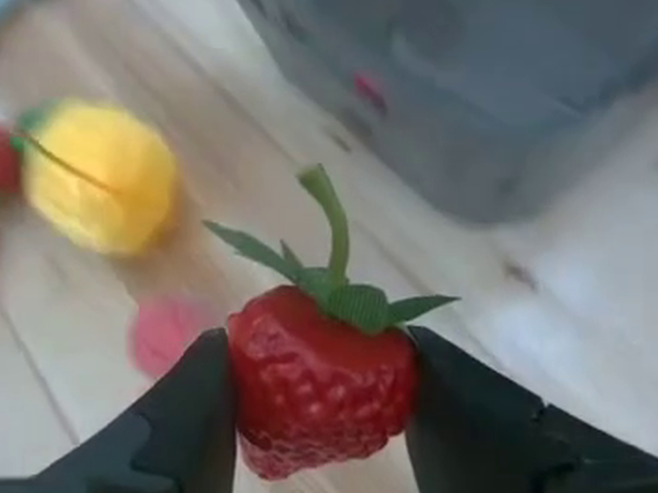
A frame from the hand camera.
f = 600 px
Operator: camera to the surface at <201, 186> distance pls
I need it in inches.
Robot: 8.8in
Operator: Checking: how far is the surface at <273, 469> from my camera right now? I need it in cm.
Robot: 10.6cm
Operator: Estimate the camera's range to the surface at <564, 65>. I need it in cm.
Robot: 21.2cm
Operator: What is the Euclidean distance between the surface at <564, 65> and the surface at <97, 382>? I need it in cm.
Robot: 19.4cm
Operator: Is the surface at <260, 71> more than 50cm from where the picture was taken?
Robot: No
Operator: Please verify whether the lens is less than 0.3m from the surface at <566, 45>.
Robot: Yes
